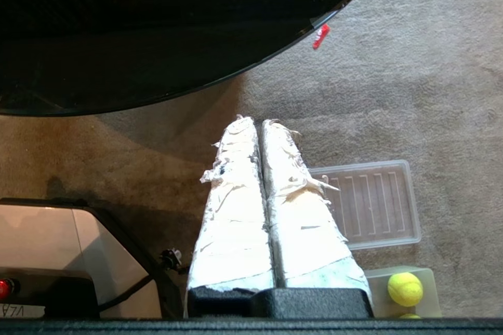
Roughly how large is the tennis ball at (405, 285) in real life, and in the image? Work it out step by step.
Physical size ~ 6.8 cm
Edges: (405, 272), (405, 307)
Size in the image = 307 - 272 = 35 px
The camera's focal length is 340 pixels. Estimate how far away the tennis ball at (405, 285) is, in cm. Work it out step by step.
Depth = focal length * physical size / size in the image = 340 * 6.8 / 35 = 66.1 cm
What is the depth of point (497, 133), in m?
0.762
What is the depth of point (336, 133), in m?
0.754
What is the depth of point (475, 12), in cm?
80.5
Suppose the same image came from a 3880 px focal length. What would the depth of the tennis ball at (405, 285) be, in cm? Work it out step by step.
Depth = focal length * physical size / size in the image = 3880 * 6.8 / 35 = 753.8 cm
